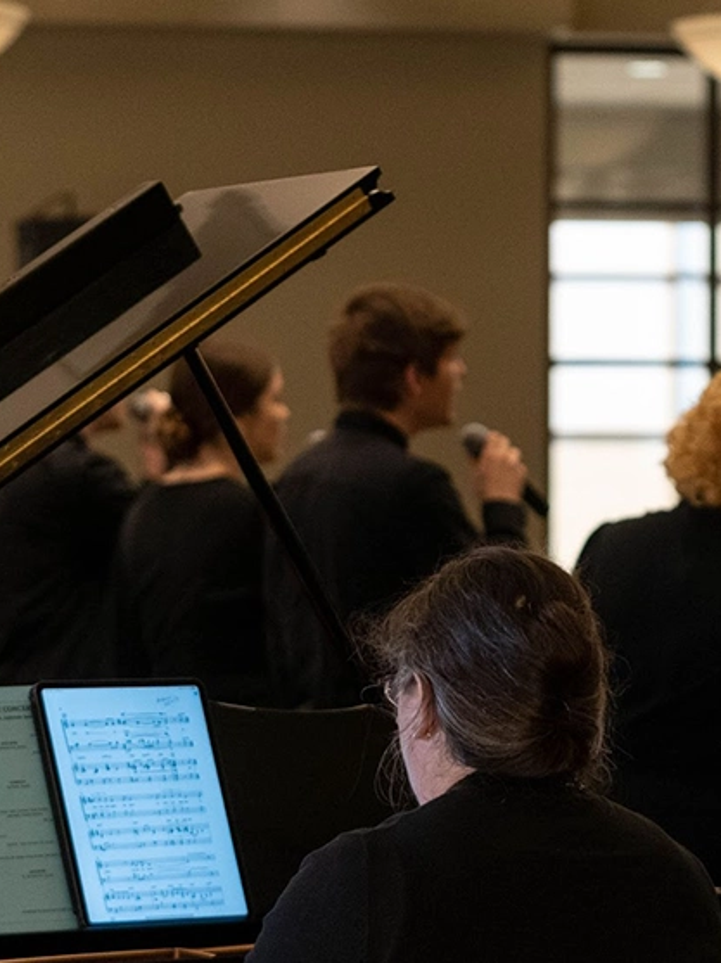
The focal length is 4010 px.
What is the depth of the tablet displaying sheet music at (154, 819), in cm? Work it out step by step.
Opposite edges: (116, 683), (167, 924)
Real size ≈ 28.3 cm
Size in the image = √((167 - 116)² + (924 - 683)²) = 246 px
Distance = focal length × real size / size in the image = 4010 × 28.3 / 246 = 461.3 cm
